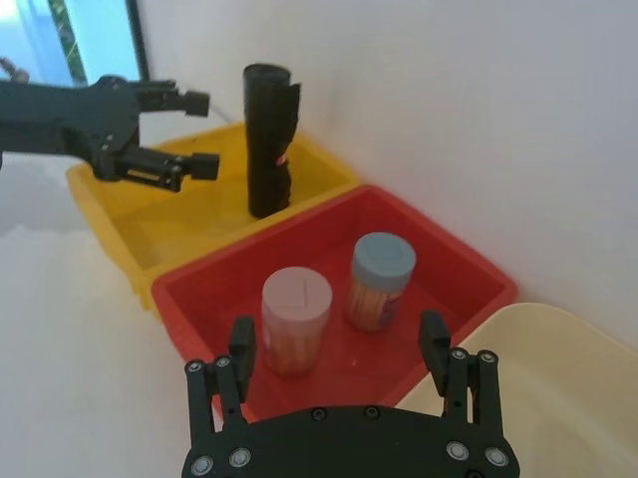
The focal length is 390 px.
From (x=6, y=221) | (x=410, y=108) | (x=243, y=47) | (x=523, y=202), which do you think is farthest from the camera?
(x=243, y=47)

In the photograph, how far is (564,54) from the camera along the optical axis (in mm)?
247

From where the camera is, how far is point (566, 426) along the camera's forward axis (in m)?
0.299

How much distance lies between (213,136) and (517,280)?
0.330 metres

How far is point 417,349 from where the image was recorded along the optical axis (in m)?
0.339

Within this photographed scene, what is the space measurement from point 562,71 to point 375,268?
0.181 metres

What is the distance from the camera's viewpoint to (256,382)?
0.311 m

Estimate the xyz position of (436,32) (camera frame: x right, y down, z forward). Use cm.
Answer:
(9.1, -16.4, 30.8)

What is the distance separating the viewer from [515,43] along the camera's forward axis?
10.49 inches

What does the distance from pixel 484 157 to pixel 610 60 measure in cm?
10.6

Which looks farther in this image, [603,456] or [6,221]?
[6,221]

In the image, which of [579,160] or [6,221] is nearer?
[579,160]

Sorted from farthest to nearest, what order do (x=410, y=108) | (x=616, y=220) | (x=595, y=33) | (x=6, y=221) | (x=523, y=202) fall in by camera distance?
(x=6, y=221)
(x=410, y=108)
(x=523, y=202)
(x=616, y=220)
(x=595, y=33)

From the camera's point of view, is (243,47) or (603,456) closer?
(603,456)

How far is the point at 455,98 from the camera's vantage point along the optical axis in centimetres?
32.1

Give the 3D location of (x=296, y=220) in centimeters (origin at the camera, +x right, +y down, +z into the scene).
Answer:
(-2.2, -1.6, 35.3)

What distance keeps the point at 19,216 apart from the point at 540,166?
50.4cm

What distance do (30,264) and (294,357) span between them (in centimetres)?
28.2

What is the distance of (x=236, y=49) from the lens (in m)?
0.526

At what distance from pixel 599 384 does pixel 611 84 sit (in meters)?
0.209

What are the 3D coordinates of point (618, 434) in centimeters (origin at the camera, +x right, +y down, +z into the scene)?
(22.1, 14.6, 28.9)

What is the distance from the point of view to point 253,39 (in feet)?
1.615

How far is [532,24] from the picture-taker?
254 mm
